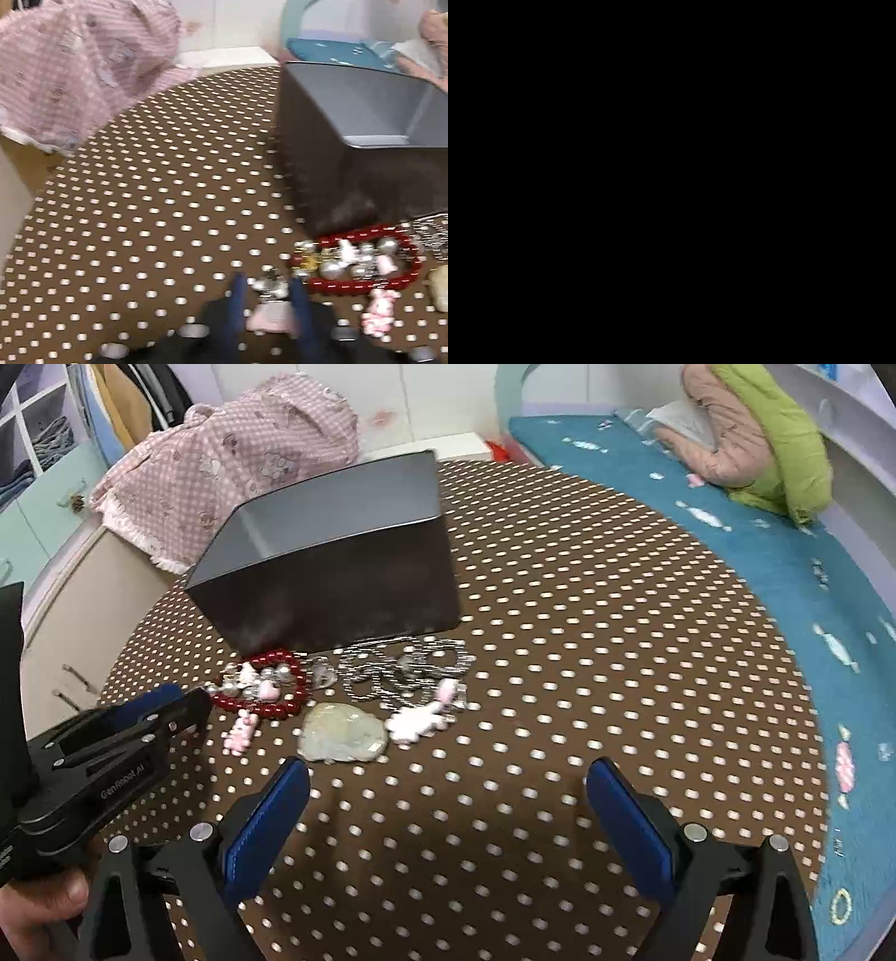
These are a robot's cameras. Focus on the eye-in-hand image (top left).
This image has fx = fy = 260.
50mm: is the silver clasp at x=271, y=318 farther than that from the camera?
Yes
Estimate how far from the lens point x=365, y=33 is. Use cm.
130.4cm.
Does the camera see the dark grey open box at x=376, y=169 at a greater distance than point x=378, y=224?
No
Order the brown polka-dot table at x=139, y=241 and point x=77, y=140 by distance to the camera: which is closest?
The brown polka-dot table at x=139, y=241 is nearer.
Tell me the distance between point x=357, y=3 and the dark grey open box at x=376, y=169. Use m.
Close to 1.656m.
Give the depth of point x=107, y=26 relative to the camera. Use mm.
Its depth is about 607mm.
